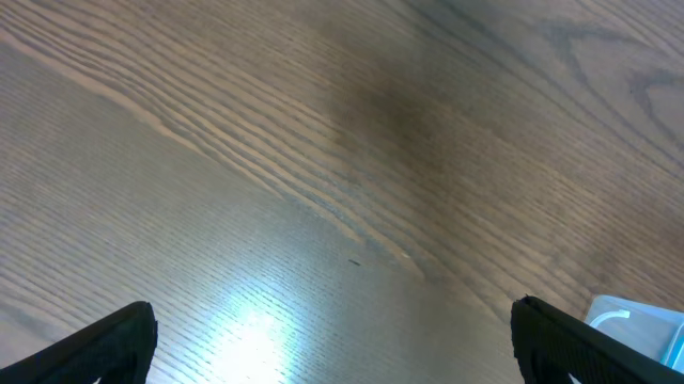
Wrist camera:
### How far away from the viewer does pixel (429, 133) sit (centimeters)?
It's roughly 30.8 cm from the lens.

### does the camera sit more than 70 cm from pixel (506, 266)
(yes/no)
no

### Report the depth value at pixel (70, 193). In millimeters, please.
It's about 291 mm away.

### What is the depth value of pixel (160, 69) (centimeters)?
30.0 cm.

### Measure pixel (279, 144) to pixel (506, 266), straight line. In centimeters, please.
About 22.6 cm, straight-line.

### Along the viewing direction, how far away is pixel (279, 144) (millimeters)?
About 301 mm from the camera.

